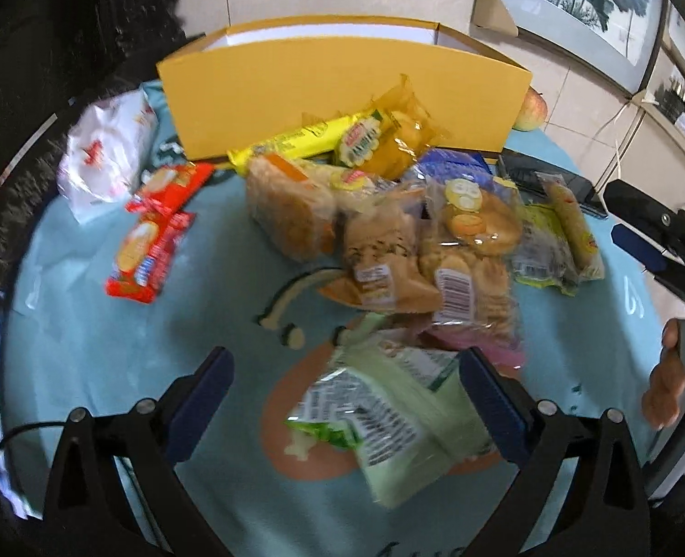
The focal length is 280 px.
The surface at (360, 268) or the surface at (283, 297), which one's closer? the surface at (360, 268)
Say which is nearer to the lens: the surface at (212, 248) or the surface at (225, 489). the surface at (225, 489)
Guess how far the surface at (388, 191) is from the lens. 16.7 centimetres
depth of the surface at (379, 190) 16.7 centimetres
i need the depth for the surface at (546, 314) 16.6 centimetres
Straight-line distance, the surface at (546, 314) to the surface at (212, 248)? 25.1 centimetres
